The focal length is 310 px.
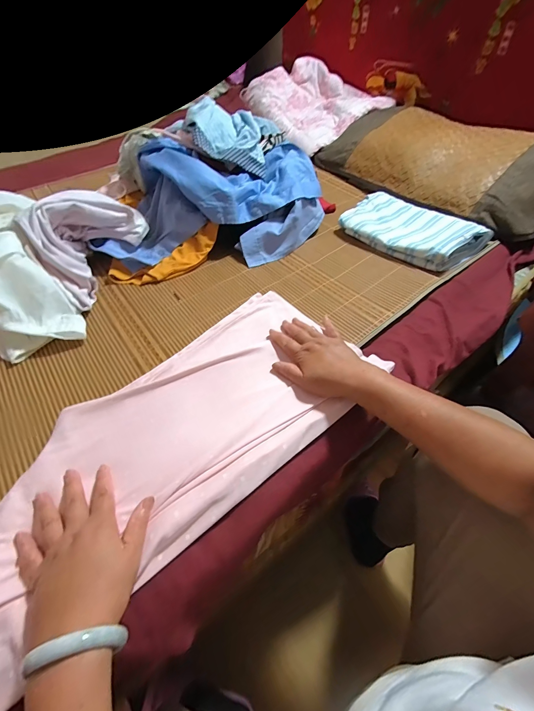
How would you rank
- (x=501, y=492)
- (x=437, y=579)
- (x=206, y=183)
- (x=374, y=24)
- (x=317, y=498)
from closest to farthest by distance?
(x=501, y=492)
(x=437, y=579)
(x=317, y=498)
(x=206, y=183)
(x=374, y=24)

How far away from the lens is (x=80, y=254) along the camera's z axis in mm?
609

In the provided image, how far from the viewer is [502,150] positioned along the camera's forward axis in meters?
0.70

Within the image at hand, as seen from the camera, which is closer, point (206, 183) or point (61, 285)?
point (61, 285)

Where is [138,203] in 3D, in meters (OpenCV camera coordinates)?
(-0.327, -0.388, 0.779)

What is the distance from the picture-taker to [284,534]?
486 millimetres

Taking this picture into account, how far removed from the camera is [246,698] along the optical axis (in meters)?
0.56

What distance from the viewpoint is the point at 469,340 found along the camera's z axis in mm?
533

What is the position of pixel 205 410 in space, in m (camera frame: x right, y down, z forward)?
(-0.085, 0.076, 0.426)

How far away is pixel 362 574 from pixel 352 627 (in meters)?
0.10

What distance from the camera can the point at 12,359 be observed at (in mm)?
488

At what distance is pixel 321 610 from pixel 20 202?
3.411 ft

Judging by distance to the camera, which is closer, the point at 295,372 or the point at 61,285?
the point at 295,372

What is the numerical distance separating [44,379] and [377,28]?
1338mm

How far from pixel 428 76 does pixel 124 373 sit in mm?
1200

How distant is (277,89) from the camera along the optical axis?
3.527ft

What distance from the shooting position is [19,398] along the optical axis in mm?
465

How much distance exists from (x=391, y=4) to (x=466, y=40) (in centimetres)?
27.0

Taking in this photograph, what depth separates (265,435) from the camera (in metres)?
0.40

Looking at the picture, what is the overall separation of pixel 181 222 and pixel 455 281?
0.56m

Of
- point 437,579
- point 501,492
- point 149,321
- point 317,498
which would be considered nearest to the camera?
point 501,492

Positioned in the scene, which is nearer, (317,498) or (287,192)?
(317,498)

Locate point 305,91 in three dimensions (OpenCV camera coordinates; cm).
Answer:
(14.0, -96.6, 110.8)
